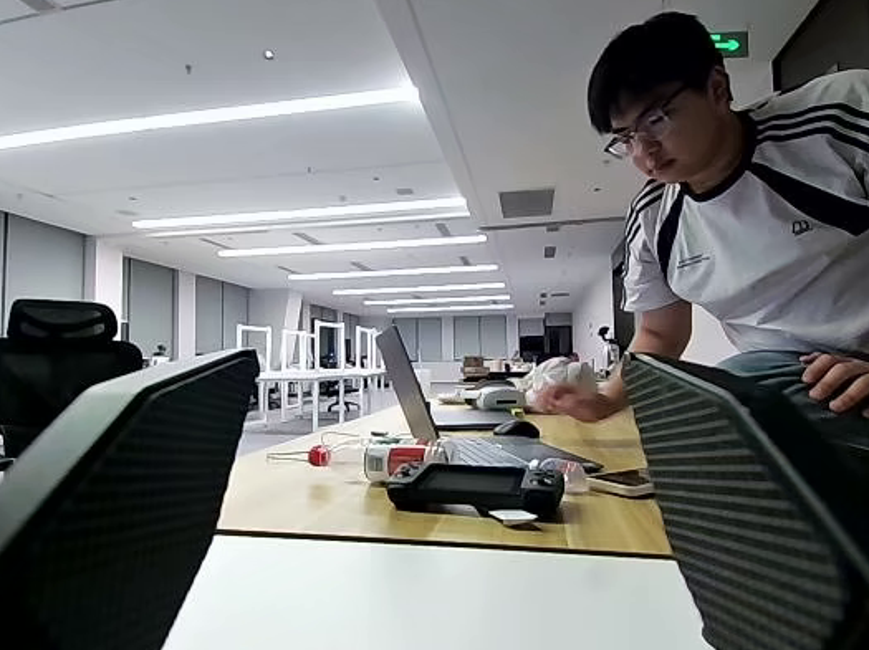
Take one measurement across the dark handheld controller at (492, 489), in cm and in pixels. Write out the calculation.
Real size ≈ 19.7 cm
Edges: (388, 484), (561, 493)
Apparent size = √((561 - 388)² + (493 - 484)²) = 173 px
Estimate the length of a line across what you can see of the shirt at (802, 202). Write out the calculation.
Real size ≈ 42.6 cm
Edges: (797, 350), (807, 84)
Apparent size = √((807 - 797)² + (350 - 84)²) = 266 px
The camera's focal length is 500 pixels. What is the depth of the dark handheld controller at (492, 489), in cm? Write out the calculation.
Distance = focal length · real size / apparent size = 500 · 19.7 / 173 = 56.9 cm
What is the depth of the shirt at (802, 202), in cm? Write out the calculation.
Distance = focal length · real size / apparent size = 500 · 42.6 / 266 = 80.1 cm
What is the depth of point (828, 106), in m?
0.745
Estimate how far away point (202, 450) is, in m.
0.079
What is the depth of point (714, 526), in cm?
7.0
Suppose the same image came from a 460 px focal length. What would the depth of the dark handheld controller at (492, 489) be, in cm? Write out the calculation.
Distance = focal length · real size / apparent size = 460 · 19.7 / 173 = 52.4 cm
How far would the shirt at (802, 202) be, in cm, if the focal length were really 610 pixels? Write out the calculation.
Distance = focal length · real size / apparent size = 610 · 42.6 / 266 = 97.7 cm
